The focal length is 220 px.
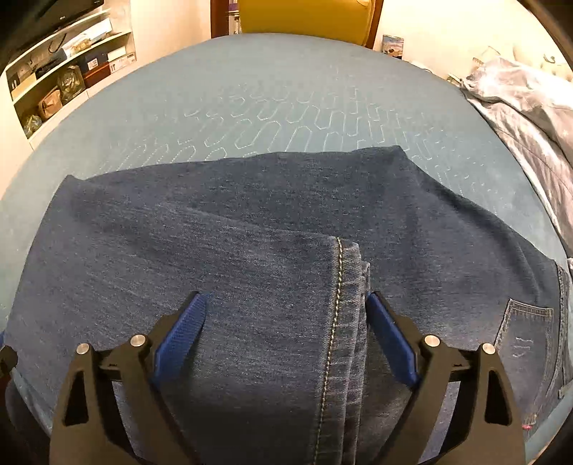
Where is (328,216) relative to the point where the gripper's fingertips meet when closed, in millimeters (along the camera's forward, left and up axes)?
(9, -25, 50)

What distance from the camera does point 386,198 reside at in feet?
0.49

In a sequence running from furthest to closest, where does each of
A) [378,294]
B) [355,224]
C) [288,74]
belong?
[288,74] → [355,224] → [378,294]

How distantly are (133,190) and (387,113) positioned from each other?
12.92 inches

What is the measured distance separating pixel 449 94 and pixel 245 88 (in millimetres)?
792

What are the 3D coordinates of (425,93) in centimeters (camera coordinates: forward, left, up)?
(41.3, -37.4, 39.0)

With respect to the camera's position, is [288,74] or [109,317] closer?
[109,317]

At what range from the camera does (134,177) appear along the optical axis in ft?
0.47

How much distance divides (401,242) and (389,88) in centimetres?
42.4

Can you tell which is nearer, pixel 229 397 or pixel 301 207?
pixel 229 397

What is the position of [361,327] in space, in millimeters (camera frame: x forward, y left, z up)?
(98, -36, -45)

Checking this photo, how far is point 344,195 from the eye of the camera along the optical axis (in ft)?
0.48

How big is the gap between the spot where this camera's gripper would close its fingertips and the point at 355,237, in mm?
55

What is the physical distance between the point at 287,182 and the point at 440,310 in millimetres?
132

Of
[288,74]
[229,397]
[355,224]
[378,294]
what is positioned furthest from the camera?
[288,74]

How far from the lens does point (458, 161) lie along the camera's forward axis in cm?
22.3

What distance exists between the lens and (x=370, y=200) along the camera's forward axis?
0.484 feet

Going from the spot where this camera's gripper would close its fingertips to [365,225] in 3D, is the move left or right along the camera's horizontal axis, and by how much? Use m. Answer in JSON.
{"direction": "right", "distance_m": 0.049}

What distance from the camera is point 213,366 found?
8.5cm

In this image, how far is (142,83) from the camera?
31.6 centimetres

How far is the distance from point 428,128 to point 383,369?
0.34m

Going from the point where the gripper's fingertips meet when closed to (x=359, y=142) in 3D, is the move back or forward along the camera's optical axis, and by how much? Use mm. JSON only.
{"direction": "forward", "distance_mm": 72}

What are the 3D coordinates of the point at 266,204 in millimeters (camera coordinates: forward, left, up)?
(138, 13, 21)

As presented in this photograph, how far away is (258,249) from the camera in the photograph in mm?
119

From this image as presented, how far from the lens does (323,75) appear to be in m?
0.34

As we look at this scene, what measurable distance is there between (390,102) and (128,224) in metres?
0.41

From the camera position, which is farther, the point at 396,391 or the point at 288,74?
the point at 288,74
